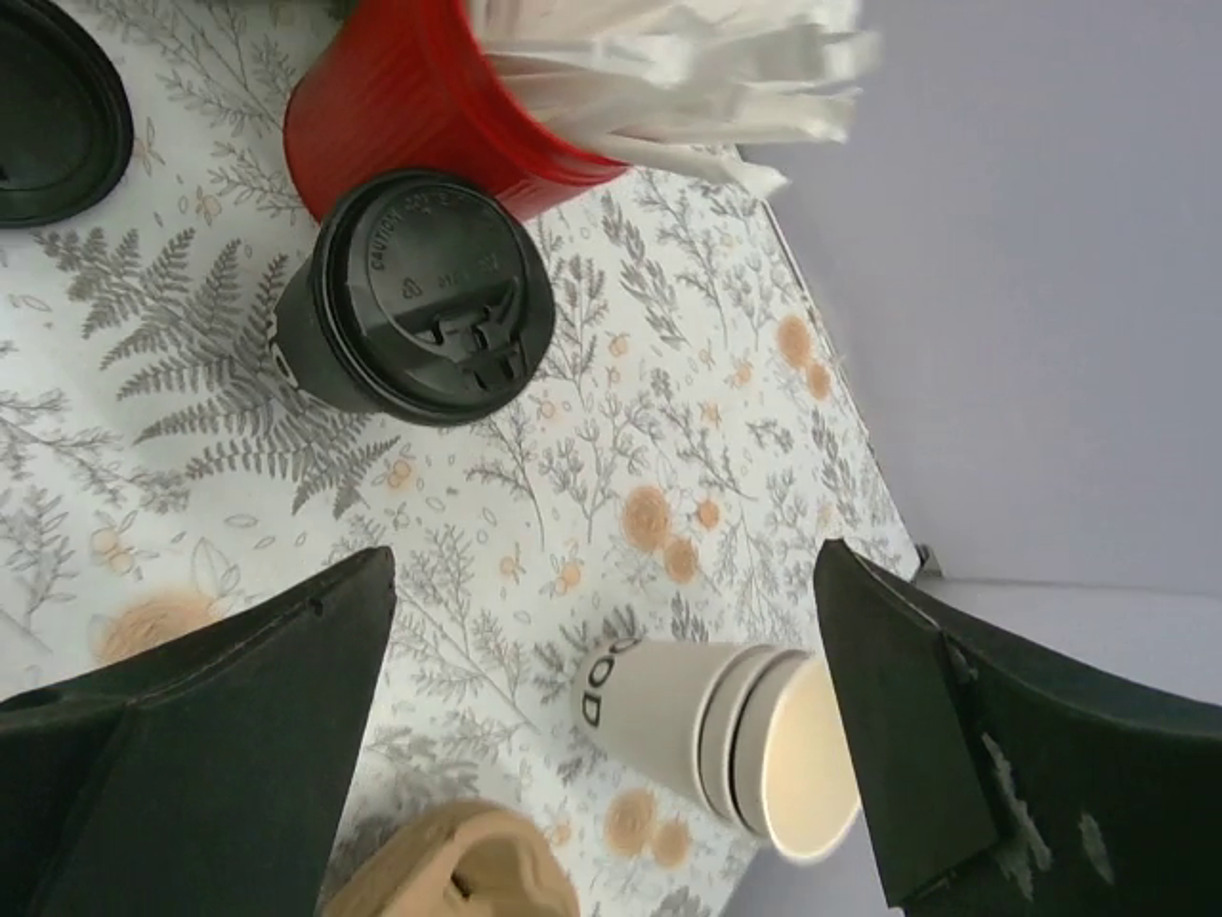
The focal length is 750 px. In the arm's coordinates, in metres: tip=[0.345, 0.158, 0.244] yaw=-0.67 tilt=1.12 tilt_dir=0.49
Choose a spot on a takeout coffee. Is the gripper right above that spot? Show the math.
Takeout coffee: pixel (411, 297)
Spot straight below the gripper: (274, 550)
Error right in the picture ≈ 0.007 m
Error up in the picture ≈ 0.085 m
Picture right, in the arm's axes = (cos(yaw), sin(yaw)) = (cos(-0.67), sin(-0.67)) = (0.784, -0.621)
Picture up, in the arm's axes = (-sin(yaw), cos(yaw)) = (0.621, 0.784)
Move = error right × picture right + error up × picture up = 0.007 × (0.784, -0.621) + 0.085 × (0.621, 0.784) = (0.058, 0.062) m
Goal = tip + move = (0.345, 0.158) + (0.058, 0.062) = (0.403, 0.220) m
Length of the move = √(0.058² + 0.062²) = 0.085 m
Lined up (within 0.02 m)? 0.085 ≥ 0.02, so no
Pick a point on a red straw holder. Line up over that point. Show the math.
Red straw holder: pixel (411, 115)
Spot straight below the gripper: (274, 550)
Error right in the picture ≈ 0.007 m
Error up in the picture ≈ 0.151 m
Picture right, in the arm's axes = (cos(yaw), sin(yaw)) = (cos(-0.67), sin(-0.67)) = (0.784, -0.621)
Picture up, in the arm's axes = (-sin(yaw), cos(yaw)) = (0.621, 0.784)
Move = error right × picture right + error up × picture up = 0.007 × (0.784, -0.621) + 0.151 × (0.621, 0.784) = (0.099, 0.114) m
Goal = tip + move = (0.345, 0.158) + (0.099, 0.114) = (0.444, 0.272) m
Length of the move = √(0.099² + 0.114²) = 0.151 m
Lined up before moving (within 0.02 m)? 0.151 ≥ 0.02, so no
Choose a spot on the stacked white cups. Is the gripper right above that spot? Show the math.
Stacked white cups: pixel (707, 717)
Spot straight below the gripper: (274, 550)
Error right in the picture ≈ 0.157 m
Error up in the picture ≈ -0.073 m
Picture right, in the arm's axes = (cos(yaw), sin(yaw)) = (cos(-0.67), sin(-0.67)) = (0.784, -0.621)
Picture up, in the arm's axes = (-sin(yaw), cos(yaw)) = (0.621, 0.784)
Move = error right × picture right + error up × picture up = 0.157 × (0.784, -0.621) + (-0.073) × (0.621, 0.784) = (0.078, -0.155) m
Goal = tip + move = (0.345, 0.158) + (0.078, -0.155) = (0.423, 0.003) m
Length of the move = √(0.078² + (-0.155)²) = 0.174 m
Lined up (within 0.02 m)? 0.174 ≥ 0.02, so no
